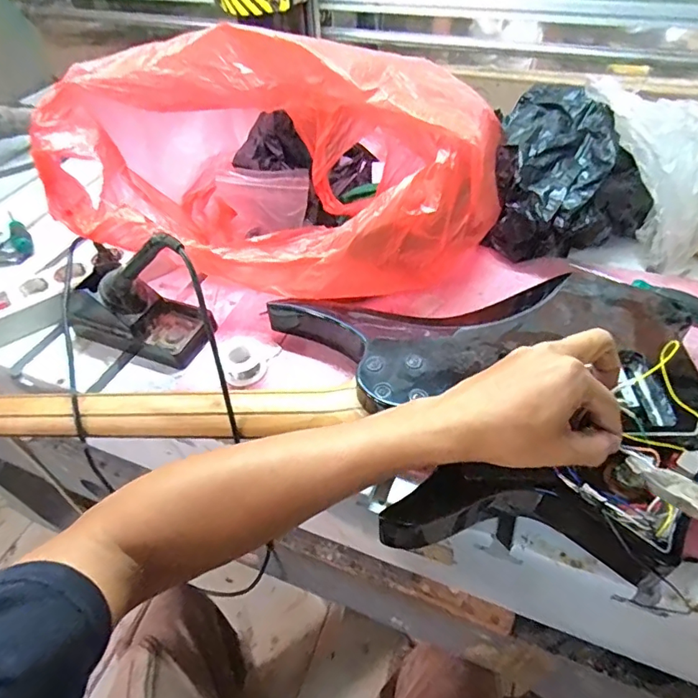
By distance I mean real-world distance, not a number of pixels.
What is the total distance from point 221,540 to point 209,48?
0.45 meters

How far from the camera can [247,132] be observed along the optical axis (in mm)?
678

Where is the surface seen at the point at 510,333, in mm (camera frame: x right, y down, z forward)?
(147, -14, 456)

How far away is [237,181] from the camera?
0.55 m

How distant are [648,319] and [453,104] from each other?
27.3 centimetres

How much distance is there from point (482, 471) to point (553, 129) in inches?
16.57

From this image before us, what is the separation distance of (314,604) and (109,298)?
2.850ft

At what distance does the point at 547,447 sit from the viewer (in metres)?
0.33

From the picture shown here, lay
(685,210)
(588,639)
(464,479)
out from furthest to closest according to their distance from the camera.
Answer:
(685,210), (588,639), (464,479)

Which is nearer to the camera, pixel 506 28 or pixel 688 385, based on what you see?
pixel 688 385

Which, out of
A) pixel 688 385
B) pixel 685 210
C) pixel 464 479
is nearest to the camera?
pixel 464 479

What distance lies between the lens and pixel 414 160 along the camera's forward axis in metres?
0.53

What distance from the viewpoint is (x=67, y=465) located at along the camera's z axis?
26.68 inches

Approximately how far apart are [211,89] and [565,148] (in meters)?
0.39

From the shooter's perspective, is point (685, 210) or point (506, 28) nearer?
point (685, 210)

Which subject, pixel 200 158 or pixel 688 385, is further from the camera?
pixel 200 158

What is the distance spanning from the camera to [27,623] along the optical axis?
0.24 meters

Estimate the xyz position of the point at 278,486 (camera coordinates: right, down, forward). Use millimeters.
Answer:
(-46, 89, 324)

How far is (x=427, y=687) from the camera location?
57.9cm

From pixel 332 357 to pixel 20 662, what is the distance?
350mm

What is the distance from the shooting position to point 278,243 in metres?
0.52

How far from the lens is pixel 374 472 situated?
328 millimetres

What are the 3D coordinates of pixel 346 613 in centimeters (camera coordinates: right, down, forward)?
(-0.5, 56.9, 107.6)
